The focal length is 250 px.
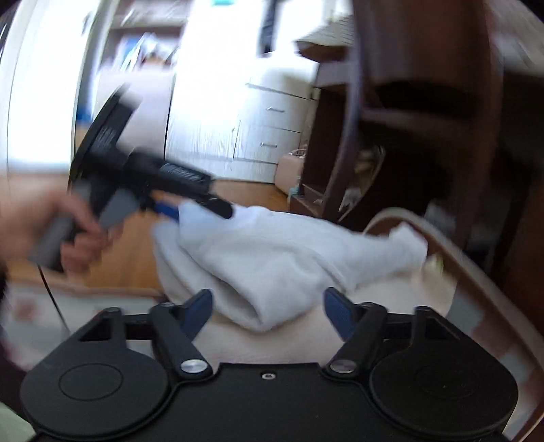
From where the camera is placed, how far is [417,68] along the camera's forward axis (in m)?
0.299

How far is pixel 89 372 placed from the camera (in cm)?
4.5

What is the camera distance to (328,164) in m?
0.995

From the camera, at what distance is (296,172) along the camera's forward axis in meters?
1.150

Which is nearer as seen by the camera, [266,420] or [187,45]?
[266,420]

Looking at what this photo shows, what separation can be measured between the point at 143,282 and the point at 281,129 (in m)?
1.137

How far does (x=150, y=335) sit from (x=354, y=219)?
74.5 centimetres

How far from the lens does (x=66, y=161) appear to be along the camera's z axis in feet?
3.620

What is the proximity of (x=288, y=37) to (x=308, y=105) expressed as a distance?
0.429 m

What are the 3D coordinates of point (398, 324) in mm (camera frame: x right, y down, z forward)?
(47, 31, 78)

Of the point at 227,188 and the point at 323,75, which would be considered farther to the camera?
the point at 227,188

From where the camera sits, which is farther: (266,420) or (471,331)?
(471,331)

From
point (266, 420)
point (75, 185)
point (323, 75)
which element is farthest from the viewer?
point (323, 75)

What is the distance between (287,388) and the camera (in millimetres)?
50

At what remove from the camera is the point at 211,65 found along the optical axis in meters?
1.060

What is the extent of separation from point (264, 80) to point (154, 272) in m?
1.139

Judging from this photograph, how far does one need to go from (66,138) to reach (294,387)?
65.68 inches

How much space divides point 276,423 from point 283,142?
4.734 feet

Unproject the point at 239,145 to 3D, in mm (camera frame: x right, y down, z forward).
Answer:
(-151, -498, 1309)

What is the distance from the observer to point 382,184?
27.87 inches

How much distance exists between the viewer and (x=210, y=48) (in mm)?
1010

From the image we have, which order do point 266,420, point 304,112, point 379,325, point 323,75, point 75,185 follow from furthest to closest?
point 304,112 → point 323,75 → point 75,185 → point 379,325 → point 266,420

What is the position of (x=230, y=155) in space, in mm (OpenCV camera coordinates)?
(-202, -448, 1323)
